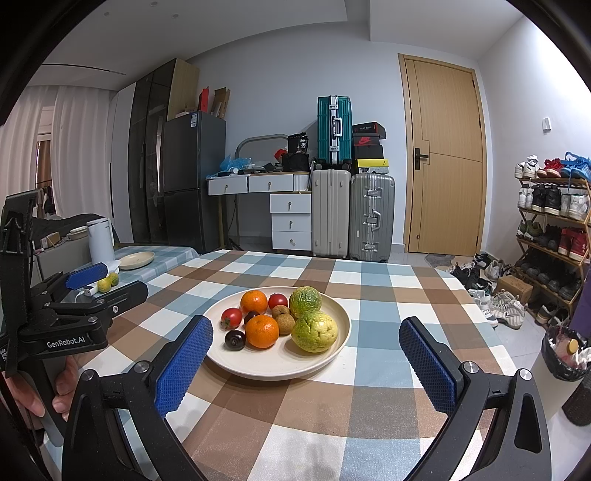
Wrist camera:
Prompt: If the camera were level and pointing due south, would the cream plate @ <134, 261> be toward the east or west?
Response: east

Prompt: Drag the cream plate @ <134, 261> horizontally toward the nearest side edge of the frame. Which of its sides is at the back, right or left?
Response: right

